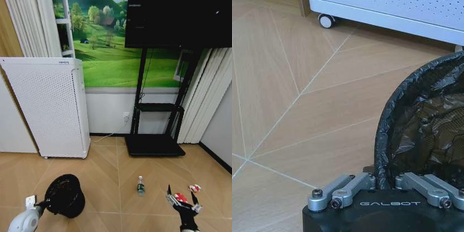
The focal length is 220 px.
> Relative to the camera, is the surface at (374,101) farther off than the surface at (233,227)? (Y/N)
Y.
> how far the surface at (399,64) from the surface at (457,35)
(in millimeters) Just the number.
176
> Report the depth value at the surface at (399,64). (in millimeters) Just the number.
645
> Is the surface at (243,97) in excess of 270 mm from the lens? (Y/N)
Y.
